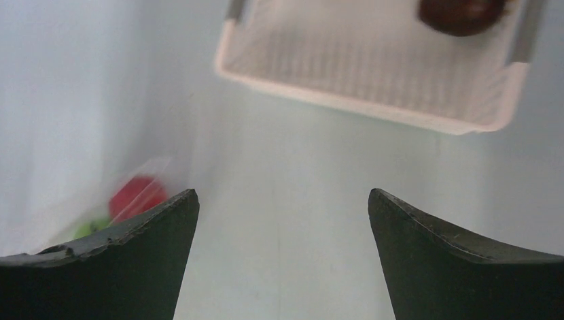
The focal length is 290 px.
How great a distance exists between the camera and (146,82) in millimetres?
456

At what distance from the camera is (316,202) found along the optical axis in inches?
14.51

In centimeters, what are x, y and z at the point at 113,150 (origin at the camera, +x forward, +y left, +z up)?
(46.4, 26.9, 1.6)

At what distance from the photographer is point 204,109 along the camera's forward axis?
1.389 feet

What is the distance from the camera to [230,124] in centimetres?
41.0

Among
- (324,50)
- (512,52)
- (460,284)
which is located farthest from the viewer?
(324,50)

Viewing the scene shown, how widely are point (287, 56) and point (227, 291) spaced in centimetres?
32.6

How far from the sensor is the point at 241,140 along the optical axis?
40.4cm

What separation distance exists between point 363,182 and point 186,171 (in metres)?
0.248

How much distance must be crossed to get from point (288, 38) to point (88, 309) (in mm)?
387

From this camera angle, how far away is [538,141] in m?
0.308

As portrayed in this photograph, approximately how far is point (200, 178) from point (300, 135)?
0.155 meters

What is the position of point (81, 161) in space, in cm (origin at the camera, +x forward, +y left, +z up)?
(48.1, 33.2, -0.3)

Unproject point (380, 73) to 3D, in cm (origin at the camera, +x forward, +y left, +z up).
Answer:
(35.9, -12.1, 10.6)

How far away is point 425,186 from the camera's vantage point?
1.100 ft

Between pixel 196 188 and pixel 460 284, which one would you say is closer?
pixel 460 284

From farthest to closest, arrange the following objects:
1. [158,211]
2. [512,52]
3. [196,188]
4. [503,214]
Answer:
[196,188] → [503,214] → [512,52] → [158,211]

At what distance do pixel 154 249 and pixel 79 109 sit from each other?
1.658 feet

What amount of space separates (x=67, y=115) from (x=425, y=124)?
0.556m

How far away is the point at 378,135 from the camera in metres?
0.354

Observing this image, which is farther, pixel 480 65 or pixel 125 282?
pixel 480 65

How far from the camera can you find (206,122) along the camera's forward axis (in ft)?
1.383

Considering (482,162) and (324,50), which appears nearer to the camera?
(482,162)
